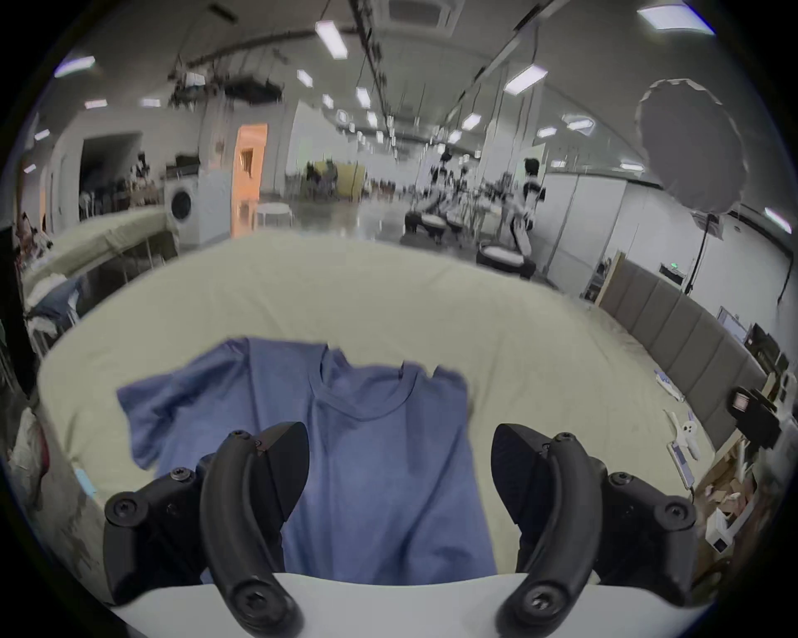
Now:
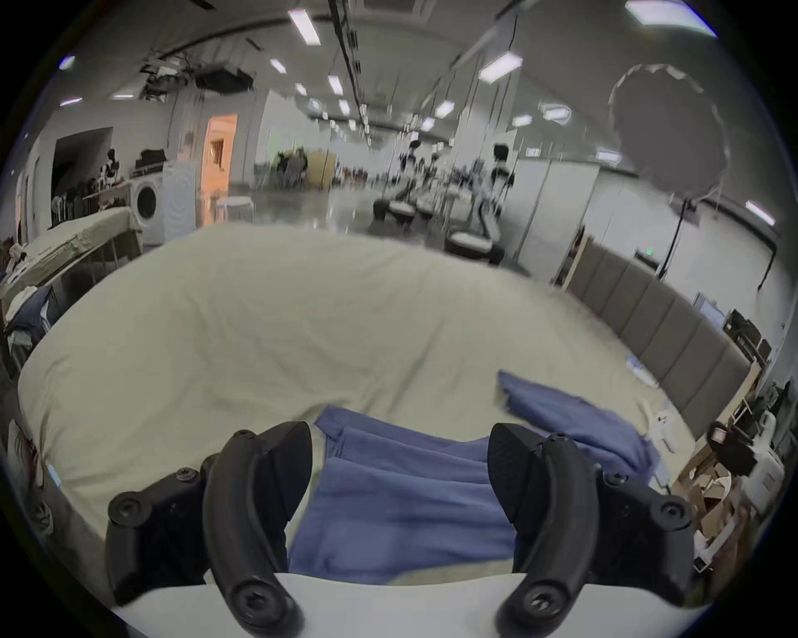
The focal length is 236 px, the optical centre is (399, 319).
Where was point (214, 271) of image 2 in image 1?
[272, 276]
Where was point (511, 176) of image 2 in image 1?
[542, 190]
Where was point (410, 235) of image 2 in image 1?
[442, 247]
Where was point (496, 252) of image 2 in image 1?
[528, 266]
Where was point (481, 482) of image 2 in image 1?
hidden
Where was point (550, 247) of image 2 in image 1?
[579, 262]
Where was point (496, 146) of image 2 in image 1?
[527, 160]
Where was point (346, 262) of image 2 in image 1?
[402, 274]
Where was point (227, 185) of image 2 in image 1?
[258, 193]
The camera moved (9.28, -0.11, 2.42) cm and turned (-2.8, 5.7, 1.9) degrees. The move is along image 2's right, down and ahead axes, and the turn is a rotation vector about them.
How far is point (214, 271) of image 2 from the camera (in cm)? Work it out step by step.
In image 1: (272, 276)
Lens distortion: too large to triangulate
Depth by eye ≈ 47.7 cm
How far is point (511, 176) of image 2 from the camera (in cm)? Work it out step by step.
In image 1: (542, 190)
Lens distortion: too large to triangulate
Depth by eye ≈ 209.7 cm
